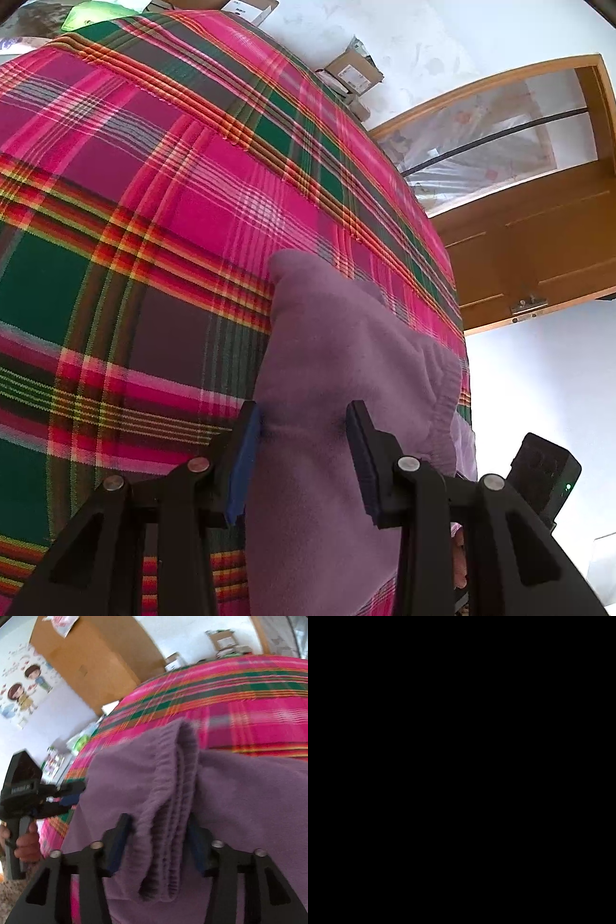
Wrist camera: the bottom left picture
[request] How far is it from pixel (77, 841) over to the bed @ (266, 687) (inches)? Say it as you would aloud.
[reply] Fifteen inches
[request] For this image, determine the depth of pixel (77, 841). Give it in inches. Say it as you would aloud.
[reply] Six inches
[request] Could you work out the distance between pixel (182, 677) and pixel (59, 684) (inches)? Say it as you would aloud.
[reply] Sixty-two inches
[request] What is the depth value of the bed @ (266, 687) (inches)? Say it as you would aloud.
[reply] Seven inches
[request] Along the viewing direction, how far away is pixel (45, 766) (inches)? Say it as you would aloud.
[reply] Forty-three inches
